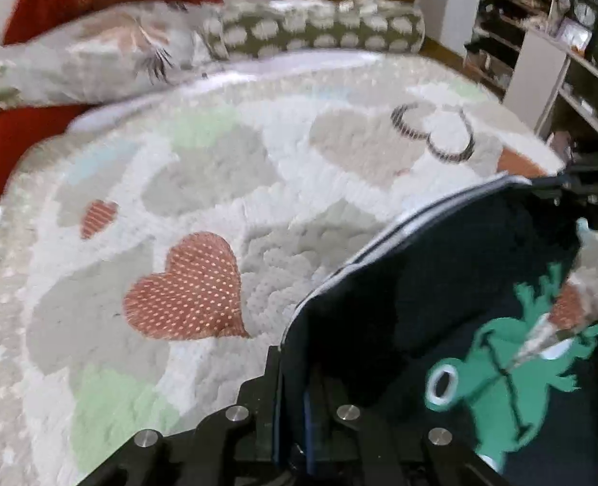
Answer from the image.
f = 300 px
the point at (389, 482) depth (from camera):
44 millimetres
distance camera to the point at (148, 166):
259 millimetres
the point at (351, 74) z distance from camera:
381 millimetres
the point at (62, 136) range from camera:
322 millimetres
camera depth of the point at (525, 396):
124 millimetres
